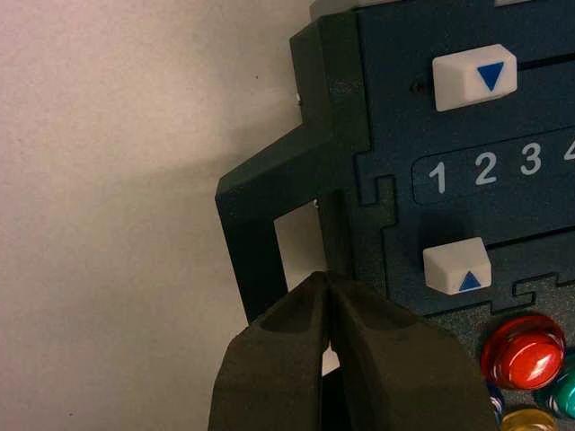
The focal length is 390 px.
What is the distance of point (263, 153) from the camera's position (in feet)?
0.37

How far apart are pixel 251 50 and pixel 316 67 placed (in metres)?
0.04

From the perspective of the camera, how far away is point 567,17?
0.315 feet

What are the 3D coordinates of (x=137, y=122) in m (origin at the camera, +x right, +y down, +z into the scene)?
(-0.051, -0.032, 0.133)

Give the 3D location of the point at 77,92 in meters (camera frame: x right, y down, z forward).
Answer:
(-0.068, -0.040, 0.128)

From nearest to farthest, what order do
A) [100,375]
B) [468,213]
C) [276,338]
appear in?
1. [276,338]
2. [468,213]
3. [100,375]

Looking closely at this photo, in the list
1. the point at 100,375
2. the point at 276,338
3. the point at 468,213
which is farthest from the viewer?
the point at 100,375

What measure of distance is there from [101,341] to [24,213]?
0.198 ft

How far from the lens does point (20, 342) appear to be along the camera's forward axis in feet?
0.53

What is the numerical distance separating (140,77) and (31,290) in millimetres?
94

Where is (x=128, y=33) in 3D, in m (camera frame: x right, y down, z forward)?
(-0.050, -0.057, 0.123)

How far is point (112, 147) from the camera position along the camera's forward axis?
5.35 inches

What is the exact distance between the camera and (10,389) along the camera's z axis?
169 mm

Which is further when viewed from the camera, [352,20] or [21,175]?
[21,175]

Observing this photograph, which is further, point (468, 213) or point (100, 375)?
point (100, 375)

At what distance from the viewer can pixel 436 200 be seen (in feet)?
0.37

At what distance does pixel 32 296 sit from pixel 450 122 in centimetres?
16.3

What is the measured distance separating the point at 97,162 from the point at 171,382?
102 millimetres

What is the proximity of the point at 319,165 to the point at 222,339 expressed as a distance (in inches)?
3.96

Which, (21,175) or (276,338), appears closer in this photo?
(276,338)

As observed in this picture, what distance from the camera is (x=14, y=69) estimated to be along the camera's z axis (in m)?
0.12

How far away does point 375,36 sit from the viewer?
0.303ft

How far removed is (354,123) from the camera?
10.1 cm
